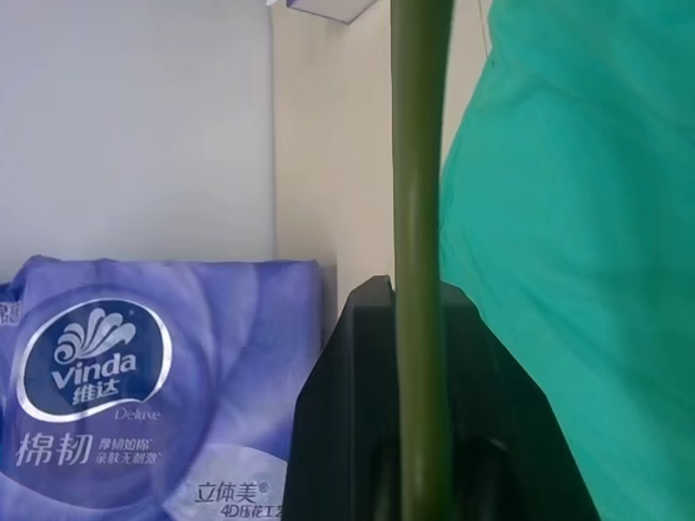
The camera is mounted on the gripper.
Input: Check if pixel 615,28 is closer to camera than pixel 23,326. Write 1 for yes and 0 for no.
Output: 1
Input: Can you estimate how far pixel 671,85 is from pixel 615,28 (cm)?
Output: 3.3cm.
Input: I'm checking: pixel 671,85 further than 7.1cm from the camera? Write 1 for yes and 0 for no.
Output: 1
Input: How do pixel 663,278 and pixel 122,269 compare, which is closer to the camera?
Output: Pixel 663,278.
